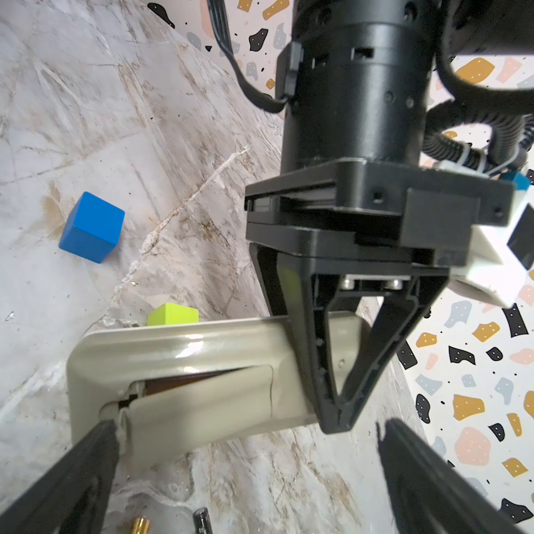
In the tool frame, the up-or-down offset from the tool line to the blue cube at pixel (96,219) is 21 mm up.
Along where the gripper points, the separation between its tips and the blue cube at pixel (96,219) is 135 mm.
For the fingers to line up with the blue cube at pixel (96,219), the hand should shift 103 mm to the left.
